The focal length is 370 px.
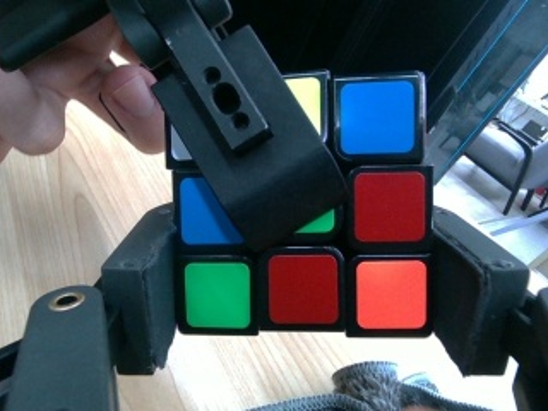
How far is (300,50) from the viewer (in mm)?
1356

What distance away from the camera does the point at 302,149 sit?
6.9 centimetres

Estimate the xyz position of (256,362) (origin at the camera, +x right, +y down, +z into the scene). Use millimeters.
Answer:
(-9, 80, 188)

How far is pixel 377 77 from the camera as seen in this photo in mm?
78

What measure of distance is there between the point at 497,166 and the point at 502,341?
10.438 ft

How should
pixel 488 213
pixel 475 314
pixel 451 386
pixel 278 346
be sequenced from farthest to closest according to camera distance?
pixel 488 213, pixel 451 386, pixel 278 346, pixel 475 314

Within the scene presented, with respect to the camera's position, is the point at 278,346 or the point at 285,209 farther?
the point at 278,346

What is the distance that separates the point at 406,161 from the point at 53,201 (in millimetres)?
201

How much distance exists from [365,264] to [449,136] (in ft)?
6.235

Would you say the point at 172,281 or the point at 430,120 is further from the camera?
the point at 430,120

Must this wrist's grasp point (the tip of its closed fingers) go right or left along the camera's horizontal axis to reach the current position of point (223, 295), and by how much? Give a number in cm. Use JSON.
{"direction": "left", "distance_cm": 1.7}

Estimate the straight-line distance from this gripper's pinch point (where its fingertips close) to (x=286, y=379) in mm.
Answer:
111

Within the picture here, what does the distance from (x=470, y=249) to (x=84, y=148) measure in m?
0.256

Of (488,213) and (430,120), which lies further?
(488,213)

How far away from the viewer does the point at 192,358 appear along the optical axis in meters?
0.174

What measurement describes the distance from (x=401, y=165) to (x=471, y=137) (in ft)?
6.709

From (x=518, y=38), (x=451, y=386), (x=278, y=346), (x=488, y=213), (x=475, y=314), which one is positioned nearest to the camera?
(x=475, y=314)

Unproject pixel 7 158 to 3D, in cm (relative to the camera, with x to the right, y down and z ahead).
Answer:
(-16.0, -2.8, 21.8)

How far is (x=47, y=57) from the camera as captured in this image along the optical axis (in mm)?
121

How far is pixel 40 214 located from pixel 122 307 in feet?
0.534

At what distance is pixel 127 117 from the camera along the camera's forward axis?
12.5cm

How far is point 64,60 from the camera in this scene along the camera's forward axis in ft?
0.404

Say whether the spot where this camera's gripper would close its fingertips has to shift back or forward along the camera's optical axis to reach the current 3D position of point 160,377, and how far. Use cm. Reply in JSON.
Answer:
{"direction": "forward", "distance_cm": 4.8}

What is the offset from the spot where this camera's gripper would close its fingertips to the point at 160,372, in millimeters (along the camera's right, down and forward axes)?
(-56, 67, 49)

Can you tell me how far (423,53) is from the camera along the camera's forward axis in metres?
1.300

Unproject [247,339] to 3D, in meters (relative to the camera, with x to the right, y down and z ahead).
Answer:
(-0.014, 0.071, 0.196)

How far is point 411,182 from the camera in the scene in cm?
7.9
